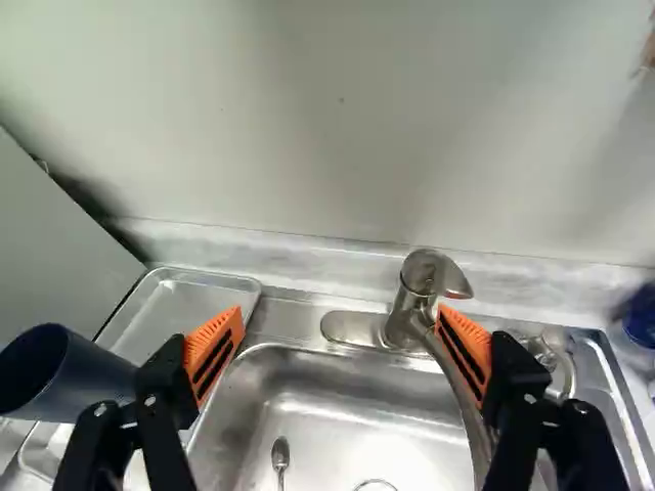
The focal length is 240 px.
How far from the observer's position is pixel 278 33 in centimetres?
20.6

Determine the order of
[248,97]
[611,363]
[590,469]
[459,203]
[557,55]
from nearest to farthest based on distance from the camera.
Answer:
[590,469] < [557,55] < [248,97] < [459,203] < [611,363]

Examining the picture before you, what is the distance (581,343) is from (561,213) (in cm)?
22.5

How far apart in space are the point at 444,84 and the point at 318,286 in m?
0.345

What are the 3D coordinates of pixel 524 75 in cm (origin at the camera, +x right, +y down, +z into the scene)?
(15.7, -15.3, 19.8)

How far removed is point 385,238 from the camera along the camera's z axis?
382 millimetres

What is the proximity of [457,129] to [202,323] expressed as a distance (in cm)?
47.6

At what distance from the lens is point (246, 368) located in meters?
0.412

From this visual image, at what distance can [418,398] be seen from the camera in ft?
1.452

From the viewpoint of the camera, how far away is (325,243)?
396 mm

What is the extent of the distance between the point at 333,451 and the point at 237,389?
22.5 centimetres

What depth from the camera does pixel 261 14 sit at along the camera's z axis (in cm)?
19.8

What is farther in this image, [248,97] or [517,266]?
[517,266]

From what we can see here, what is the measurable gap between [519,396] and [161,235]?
533 mm

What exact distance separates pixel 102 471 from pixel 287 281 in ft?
1.253

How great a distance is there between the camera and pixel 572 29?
170mm

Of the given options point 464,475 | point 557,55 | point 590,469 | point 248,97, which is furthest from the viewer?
point 464,475

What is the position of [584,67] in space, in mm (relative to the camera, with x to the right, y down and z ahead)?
(200, -153, 185)

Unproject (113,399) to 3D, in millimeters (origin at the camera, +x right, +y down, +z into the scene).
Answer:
(-262, 167, 279)

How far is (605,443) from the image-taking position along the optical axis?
83 millimetres

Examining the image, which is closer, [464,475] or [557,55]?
[557,55]

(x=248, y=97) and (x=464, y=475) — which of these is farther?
(x=464, y=475)

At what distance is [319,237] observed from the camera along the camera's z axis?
1.319 feet
